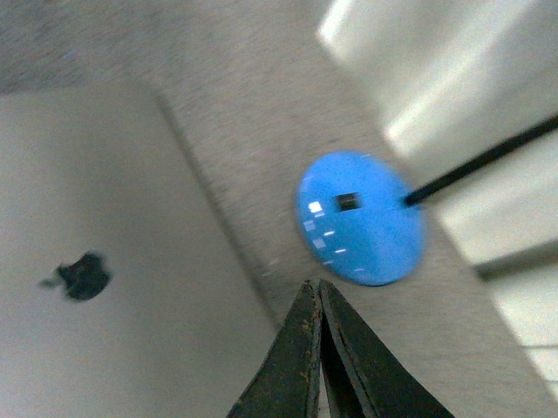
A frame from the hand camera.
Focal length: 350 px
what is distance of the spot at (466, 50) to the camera The spot at (466, 50) sits about 31.1 cm away.
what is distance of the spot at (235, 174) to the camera The spot at (235, 174) sits about 31.4 cm away.
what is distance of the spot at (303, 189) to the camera The spot at (303, 189) sits about 32.4 cm away.
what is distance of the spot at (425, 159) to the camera The spot at (425, 159) sits about 39.4 cm away.
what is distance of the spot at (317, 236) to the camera The spot at (317, 236) sits about 30.6 cm away.
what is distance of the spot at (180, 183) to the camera The spot at (180, 183) sits about 28.5 cm away.
